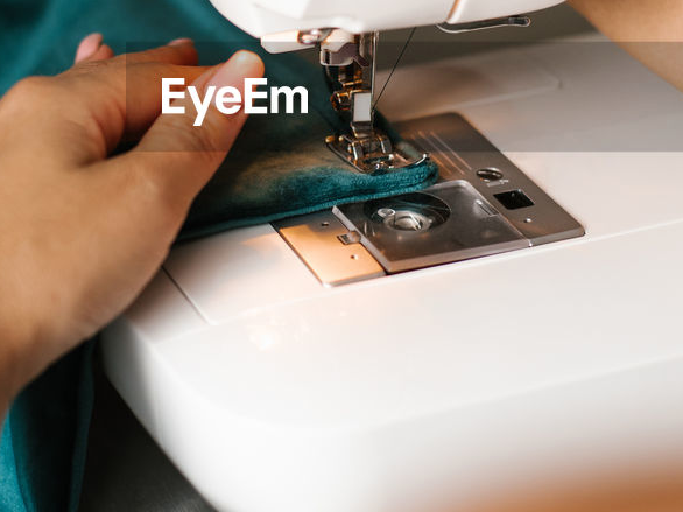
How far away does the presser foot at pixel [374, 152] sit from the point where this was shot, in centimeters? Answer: 48.2 cm
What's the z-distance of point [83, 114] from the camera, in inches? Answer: 17.8 in
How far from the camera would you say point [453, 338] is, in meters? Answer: 0.416 m
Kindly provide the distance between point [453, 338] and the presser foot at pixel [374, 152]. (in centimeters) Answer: 7.8 cm
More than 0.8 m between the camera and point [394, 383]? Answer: no
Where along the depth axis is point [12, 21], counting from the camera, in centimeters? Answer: 61.2 cm
